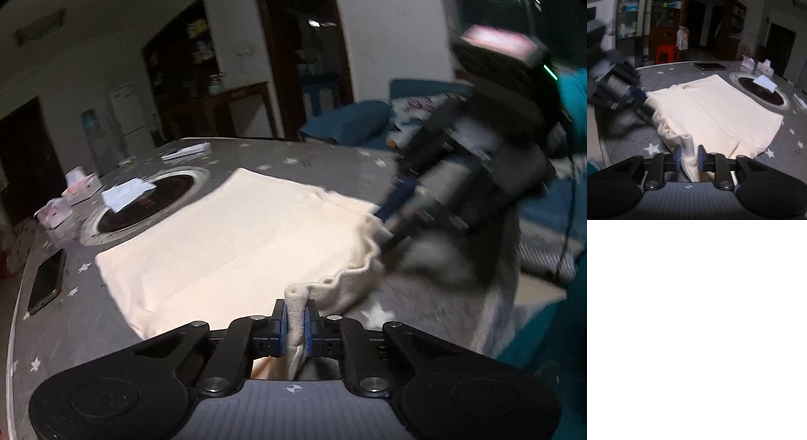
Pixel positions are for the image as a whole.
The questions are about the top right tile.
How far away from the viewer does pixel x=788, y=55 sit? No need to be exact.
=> 335 cm
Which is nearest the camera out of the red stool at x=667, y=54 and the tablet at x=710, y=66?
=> the tablet
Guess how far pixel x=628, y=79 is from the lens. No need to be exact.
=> 18 cm
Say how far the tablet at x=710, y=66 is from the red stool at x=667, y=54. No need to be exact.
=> 159 cm
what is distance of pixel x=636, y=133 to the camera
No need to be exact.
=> 20 cm
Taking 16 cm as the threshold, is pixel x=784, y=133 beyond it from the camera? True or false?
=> true
